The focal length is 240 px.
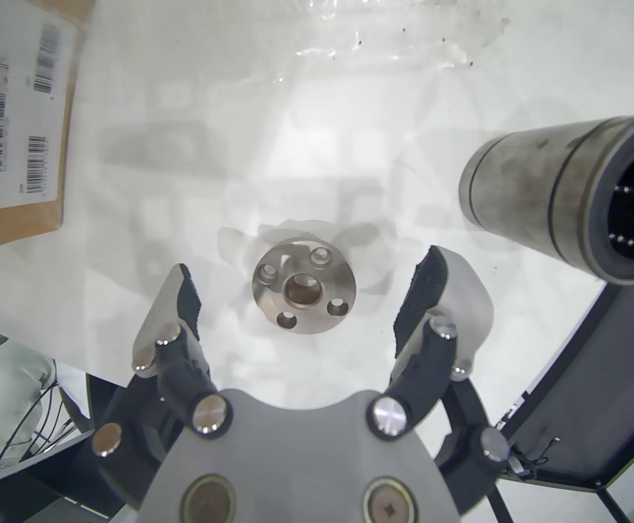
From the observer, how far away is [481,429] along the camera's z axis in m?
0.061

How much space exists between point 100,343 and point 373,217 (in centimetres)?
23.3

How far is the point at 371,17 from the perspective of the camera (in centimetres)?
10.2

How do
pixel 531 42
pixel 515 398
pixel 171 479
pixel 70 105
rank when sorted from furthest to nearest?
1. pixel 515 398
2. pixel 70 105
3. pixel 531 42
4. pixel 171 479

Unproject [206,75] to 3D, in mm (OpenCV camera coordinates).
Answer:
(-54, -93, 117)

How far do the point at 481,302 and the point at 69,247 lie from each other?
9.65 inches

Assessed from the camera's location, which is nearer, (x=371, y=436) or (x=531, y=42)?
(x=371, y=436)

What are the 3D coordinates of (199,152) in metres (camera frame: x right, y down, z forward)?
(-0.062, -0.057, 0.130)

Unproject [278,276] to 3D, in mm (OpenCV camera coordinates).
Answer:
(-17, 12, 125)

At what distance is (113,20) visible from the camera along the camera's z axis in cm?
11.0

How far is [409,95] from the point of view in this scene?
0.112m

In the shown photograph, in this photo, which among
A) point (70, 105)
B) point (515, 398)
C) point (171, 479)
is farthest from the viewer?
point (515, 398)

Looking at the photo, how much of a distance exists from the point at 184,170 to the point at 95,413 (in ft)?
2.451

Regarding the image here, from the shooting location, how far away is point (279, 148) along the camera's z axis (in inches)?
4.95

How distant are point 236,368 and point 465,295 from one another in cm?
16.6

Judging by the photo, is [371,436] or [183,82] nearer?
[371,436]

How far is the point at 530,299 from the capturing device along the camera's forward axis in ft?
0.457

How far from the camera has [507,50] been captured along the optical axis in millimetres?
100

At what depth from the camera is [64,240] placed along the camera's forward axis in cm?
15.6

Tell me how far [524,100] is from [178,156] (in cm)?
18.6

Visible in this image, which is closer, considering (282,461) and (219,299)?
(282,461)

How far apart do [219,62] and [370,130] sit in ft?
0.277

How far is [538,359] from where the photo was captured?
0.499 ft
